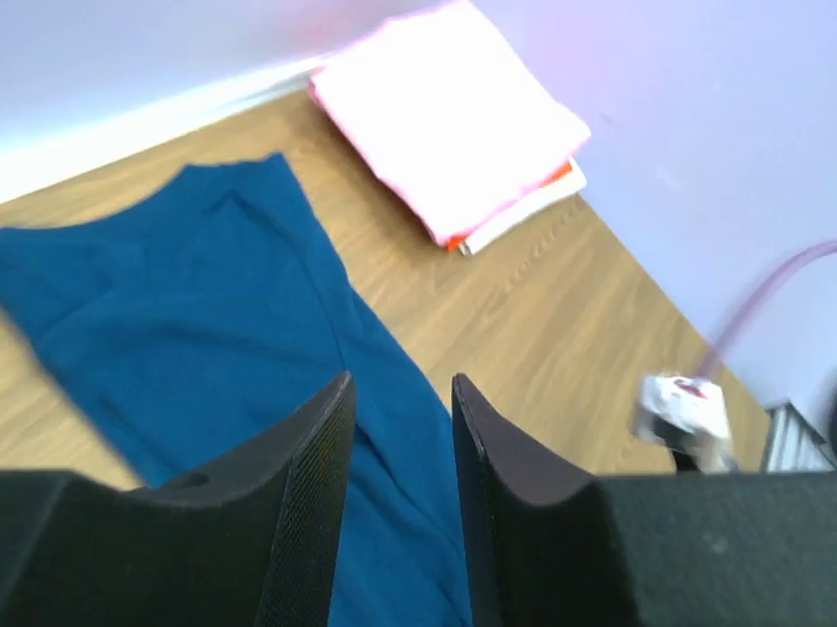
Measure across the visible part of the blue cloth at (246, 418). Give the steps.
Physical size ≈ 20.4 cm
Endpoints: (148, 482), (385, 329)
Size in pixels = sqrt((385 - 148)^2 + (482 - 329)^2) = 282 px
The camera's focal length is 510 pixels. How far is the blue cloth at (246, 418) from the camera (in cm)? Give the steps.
Depth = focal length * physical size / size in pixels = 510 * 20.4 / 282 = 36.9 cm
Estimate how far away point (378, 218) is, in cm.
49.7
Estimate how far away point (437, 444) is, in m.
0.418
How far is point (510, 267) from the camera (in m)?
0.567
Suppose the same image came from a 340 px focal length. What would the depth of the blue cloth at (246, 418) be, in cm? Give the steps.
Depth = focal length * physical size / size in pixels = 340 * 20.4 / 282 = 24.6 cm
